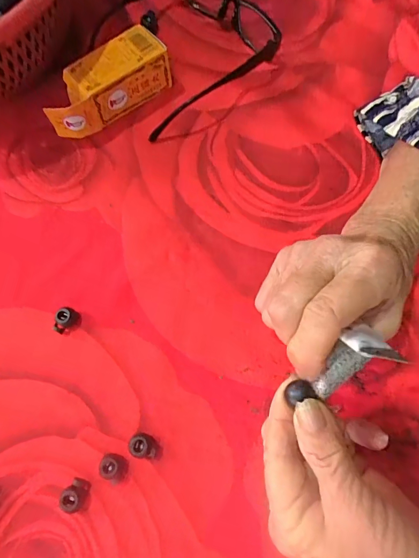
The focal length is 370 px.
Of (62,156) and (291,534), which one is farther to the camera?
(62,156)

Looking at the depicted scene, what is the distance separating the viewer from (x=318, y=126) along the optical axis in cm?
32.4

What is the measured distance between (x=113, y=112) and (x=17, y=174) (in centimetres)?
9.9

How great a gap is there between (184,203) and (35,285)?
0.439ft

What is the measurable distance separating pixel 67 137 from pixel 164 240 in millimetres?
135

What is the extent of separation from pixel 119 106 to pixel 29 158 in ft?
0.30

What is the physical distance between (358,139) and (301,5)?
15.6 cm

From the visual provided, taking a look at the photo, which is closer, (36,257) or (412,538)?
(412,538)

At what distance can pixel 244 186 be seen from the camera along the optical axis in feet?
1.03

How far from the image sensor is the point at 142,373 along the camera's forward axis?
27.1 cm

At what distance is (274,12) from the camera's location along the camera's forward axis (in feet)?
1.21

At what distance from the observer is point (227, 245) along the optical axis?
0.30 metres

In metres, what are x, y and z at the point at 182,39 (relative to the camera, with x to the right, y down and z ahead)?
(-0.026, -0.231, 0.359)

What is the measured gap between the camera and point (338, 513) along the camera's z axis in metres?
0.18

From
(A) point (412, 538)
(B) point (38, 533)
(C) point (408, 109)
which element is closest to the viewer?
(A) point (412, 538)

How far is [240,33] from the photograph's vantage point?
1.184ft

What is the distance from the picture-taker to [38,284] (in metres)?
0.29

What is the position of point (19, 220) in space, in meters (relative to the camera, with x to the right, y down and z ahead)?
(-0.157, -0.048, 0.307)

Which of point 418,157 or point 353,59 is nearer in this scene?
point 418,157

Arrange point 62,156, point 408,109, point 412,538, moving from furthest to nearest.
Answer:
point 62,156, point 408,109, point 412,538

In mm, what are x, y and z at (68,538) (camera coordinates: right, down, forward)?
(-91, 168, 241)

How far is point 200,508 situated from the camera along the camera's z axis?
0.24 m

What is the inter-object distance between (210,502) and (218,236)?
18.9 cm
